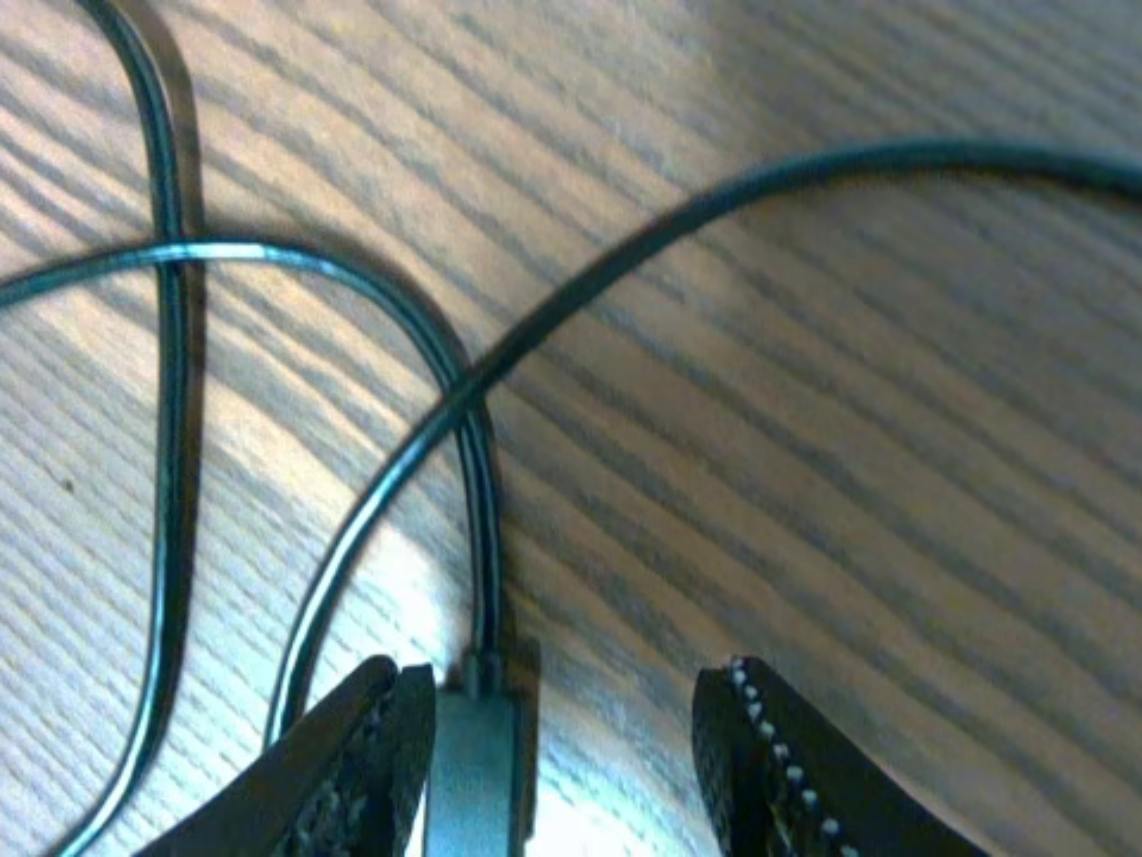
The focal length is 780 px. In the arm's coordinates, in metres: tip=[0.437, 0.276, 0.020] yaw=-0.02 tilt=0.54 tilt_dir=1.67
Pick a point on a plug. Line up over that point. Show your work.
Plug: at (481, 760)
Where the gripper would land: (571, 655)
Gap right in the image ≈ -0.013 m
Gap up in the image ≈ -0.014 m
Image right, in the arm's axes = (cos(yaw), sin(yaw)) = (cos(-0.02), sin(-0.02)) = (1.000, -0.020)
Image up, in the arm's axes = (-sin(yaw), cos(yaw)) = (0.020, 1.000)
Move = gap right * image right + gap up * image up = -0.013 * (1.000, -0.020) + (-0.014) * (0.020, 1.000) = (-0.013, -0.014) m
Goal = tip + move = (0.437, 0.276) + (-0.013, -0.014) = (0.424, 0.262) m
Length of the move = sqrt((-0.013)^2 + (-0.014)^2) = 0.019 m
Lined up before the move (within 0.02 m)? 0.019 < 0.02, so yes
